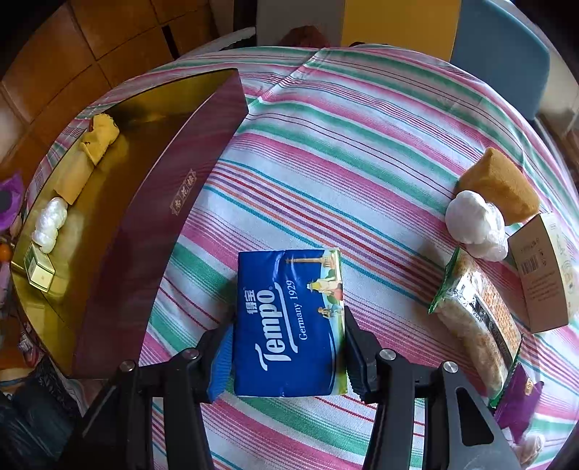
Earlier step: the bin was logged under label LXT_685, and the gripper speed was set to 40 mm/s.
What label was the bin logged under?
LXT_685
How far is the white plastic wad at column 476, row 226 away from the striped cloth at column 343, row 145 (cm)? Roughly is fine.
about 13 cm
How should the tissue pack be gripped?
Hold it gently by its sides so the soft pack isn't crushed.
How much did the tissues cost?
Can't tell from the photo.
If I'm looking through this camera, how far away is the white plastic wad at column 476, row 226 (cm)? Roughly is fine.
about 10 cm
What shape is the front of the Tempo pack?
It is roughly rectangular.
